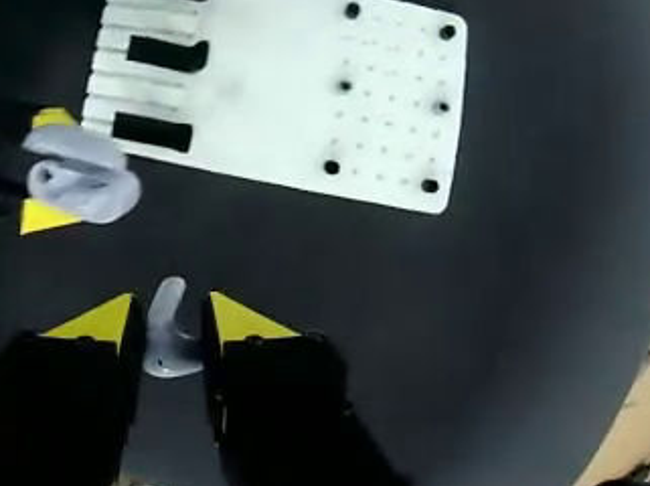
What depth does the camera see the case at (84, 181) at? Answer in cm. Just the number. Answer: 16.4
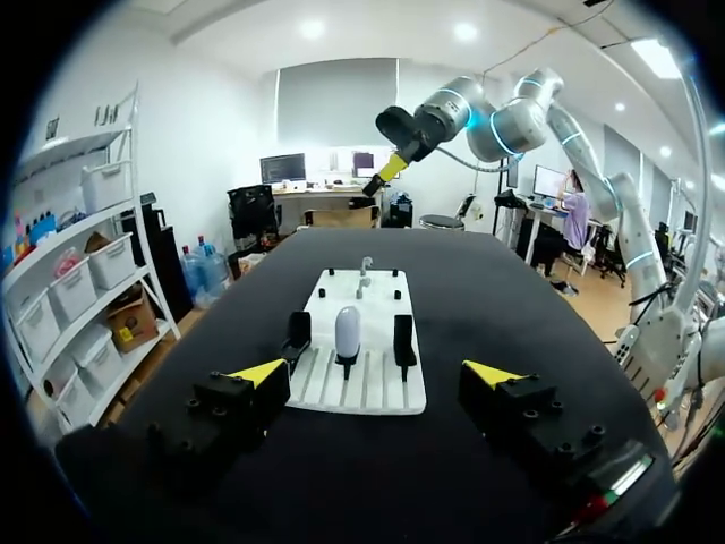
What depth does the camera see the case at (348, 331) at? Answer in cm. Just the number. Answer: 23.5
